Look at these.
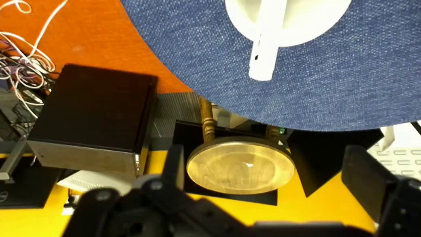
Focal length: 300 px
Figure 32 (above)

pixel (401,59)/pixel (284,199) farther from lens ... pixel (284,199)
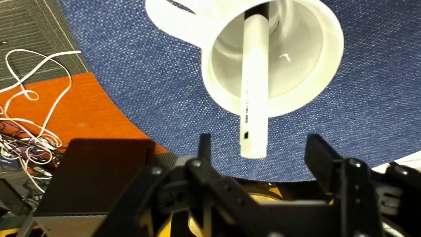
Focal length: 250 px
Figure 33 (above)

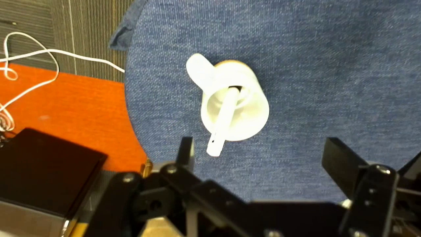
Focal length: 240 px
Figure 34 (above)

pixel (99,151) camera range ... 4.6 feet
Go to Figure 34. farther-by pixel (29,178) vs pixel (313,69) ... 2.3 feet
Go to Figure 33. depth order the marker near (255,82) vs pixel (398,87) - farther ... pixel (398,87)
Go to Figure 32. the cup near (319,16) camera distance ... 0.8 feet
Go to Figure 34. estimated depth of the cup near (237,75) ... 1.0 feet
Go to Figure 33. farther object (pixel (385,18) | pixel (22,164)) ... pixel (22,164)
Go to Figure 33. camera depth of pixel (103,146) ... 4.4 feet
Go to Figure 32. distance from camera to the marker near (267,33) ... 0.8 feet
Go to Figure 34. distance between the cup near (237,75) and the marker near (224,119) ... 0.2 feet
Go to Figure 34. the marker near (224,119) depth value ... 1.1 feet
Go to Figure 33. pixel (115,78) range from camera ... 0.9 feet
